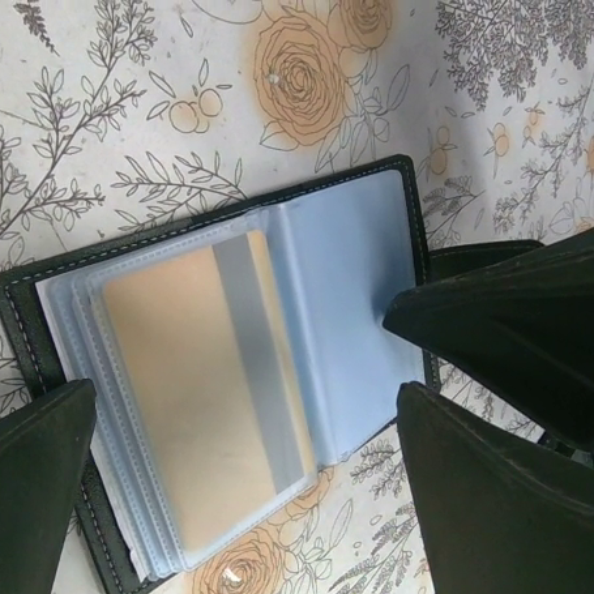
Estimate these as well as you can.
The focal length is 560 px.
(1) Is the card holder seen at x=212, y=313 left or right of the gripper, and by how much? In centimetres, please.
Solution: 1.1 cm to the left.
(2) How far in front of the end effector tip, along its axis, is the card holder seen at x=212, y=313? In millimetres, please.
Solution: 28 mm.
